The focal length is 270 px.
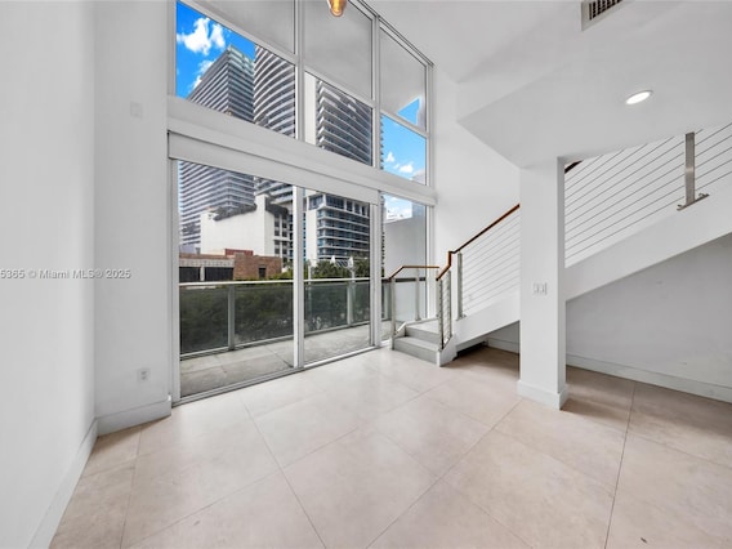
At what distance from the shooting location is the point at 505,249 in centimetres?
386

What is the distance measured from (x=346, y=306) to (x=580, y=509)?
3363 mm

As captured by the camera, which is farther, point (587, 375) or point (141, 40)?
point (587, 375)

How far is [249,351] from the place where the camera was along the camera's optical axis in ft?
12.7

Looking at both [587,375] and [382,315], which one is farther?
[382,315]

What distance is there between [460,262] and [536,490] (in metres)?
2.71

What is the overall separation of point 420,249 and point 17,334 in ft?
15.4

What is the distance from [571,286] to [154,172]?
13.4 feet

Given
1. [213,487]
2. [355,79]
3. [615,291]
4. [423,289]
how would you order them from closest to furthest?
[213,487] < [615,291] < [355,79] < [423,289]

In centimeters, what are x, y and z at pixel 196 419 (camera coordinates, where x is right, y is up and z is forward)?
(-144, -124, 240)

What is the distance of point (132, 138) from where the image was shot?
2.32m

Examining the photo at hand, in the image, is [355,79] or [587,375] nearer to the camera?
[587,375]

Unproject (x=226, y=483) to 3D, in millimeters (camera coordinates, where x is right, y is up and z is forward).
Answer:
(-822, -1247, 1660)

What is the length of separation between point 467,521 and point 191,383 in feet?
9.59

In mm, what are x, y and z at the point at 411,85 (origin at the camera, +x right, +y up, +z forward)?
(865, 3457, 4950)

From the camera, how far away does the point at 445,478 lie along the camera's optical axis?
64.0 inches

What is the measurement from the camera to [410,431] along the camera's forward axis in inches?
83.4

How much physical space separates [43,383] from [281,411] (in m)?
1.53

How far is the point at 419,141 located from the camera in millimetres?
5036

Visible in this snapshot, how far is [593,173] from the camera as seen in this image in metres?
3.16

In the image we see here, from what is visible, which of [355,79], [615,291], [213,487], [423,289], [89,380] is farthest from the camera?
[423,289]

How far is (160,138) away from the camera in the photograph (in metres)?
2.44

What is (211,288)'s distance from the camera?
3.28 meters
